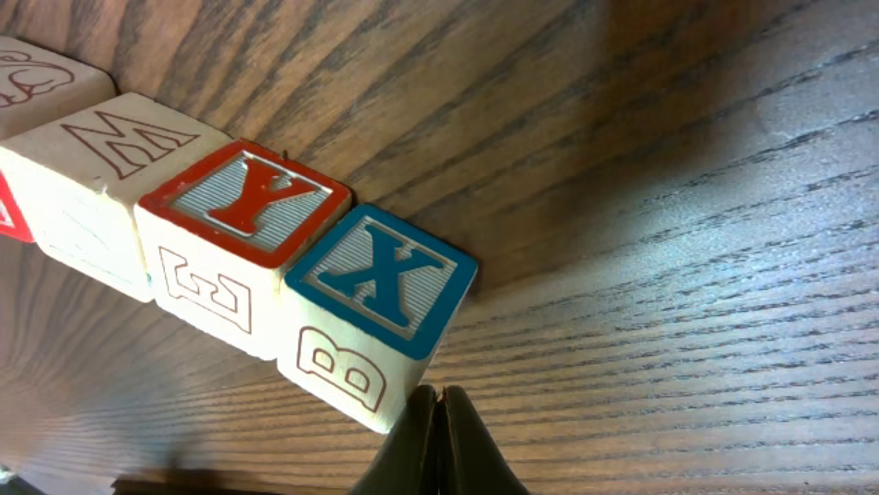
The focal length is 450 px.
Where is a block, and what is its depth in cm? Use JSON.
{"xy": [379, 281], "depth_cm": 8.5}
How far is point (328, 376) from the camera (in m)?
0.09
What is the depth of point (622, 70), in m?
0.07
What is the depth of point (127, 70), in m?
0.10
